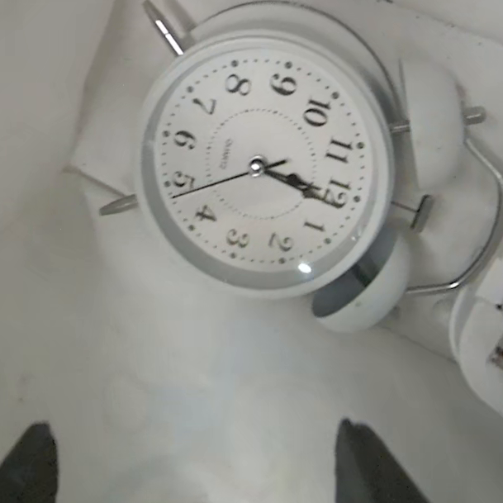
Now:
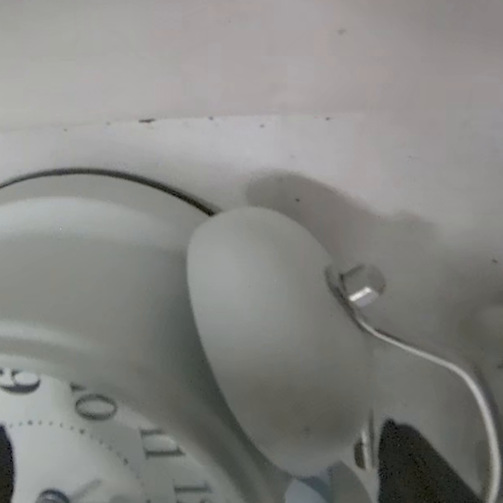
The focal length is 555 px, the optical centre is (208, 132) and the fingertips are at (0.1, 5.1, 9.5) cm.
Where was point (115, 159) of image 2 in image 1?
[348, 17]
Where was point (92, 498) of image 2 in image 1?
[281, 169]
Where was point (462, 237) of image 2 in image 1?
out of view
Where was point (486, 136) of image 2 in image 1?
out of view
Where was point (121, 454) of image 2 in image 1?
[312, 149]
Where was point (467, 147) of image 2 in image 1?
out of view
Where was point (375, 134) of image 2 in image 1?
[500, 61]
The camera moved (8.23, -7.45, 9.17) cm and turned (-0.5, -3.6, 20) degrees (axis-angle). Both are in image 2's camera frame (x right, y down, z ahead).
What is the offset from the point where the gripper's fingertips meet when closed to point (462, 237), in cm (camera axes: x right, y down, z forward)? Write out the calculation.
In image 1: out of view, so can't triangulate
Depth by eye ≈ 12.6 cm
Right of the camera ≈ 5.8 cm
Down from the camera ≈ 2.2 cm
Offset = (right, down, depth) − fingertips = (5.8, 2.2, 12.6) − (0.1, 5.1, 9.5) = (5.7, -2.9, 3.1) cm
Between the fingers? no
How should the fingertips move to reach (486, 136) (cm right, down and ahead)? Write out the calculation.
In image 1: out of view, so can't triangulate
Depth by eye ≈ 11.7 cm
Right of the camera = (x − centre x) × depth / focal length = (486 − 208) × 11.7 / 555 = 5.9 cm
Down from the camera = (y − centre y) × depth / focal length = (136 − 132) × 11.7 / 555 = 0.1 cm
Offset = (right, down, depth) − fingertips = (5.9, 0.1, 11.7) − (0.1, 5.1, 9.5) = (5.8, -5.0, 2.2) cm
Between the fingers? no
